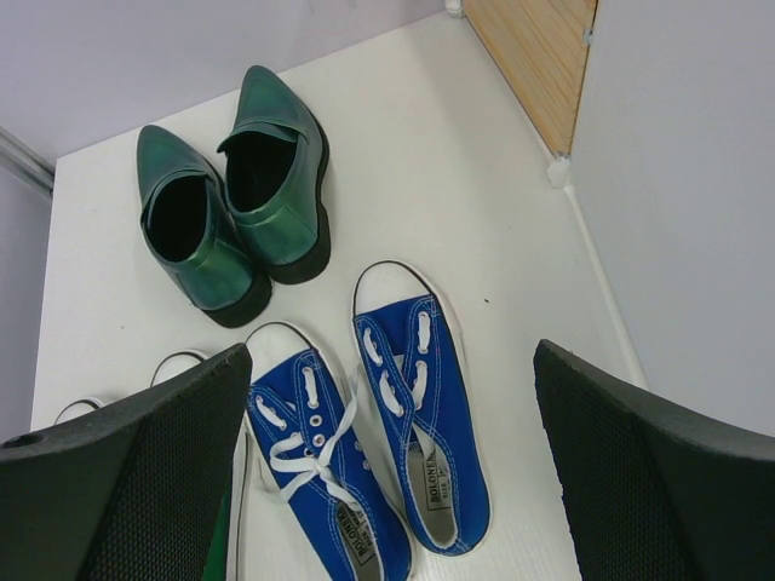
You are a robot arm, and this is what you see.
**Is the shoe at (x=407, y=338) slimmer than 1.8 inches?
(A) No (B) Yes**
A

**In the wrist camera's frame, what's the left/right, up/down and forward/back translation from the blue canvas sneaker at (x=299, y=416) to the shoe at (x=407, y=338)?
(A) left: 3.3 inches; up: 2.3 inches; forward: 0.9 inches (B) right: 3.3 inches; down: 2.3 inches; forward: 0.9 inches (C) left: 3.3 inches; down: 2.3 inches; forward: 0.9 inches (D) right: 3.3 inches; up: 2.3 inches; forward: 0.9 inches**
D

